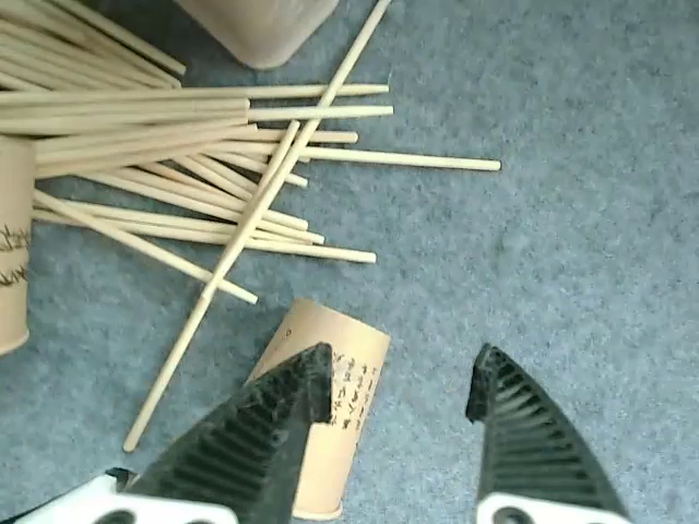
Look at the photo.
> please estimate depth for pixel (595, 61)
The depth at pixel (595, 61) is 11.8 inches.
> Give me the range from the camera to the lone cup located at (347, 384).
Relative to the camera, the lone cup located at (347, 384) sits at a depth of 8.6 inches.
> Let me know the depth of the long stick located at (251, 236).
The distance between the lens and the long stick located at (251, 236) is 10.1 inches.
> How far into the scene is pixel (236, 69), counting from the camera?
The distance between the lens and pixel (236, 69) is 10.1 inches.
> Pixel (85, 30) closer than 15 inches to the lens? Reply YES or NO.
YES
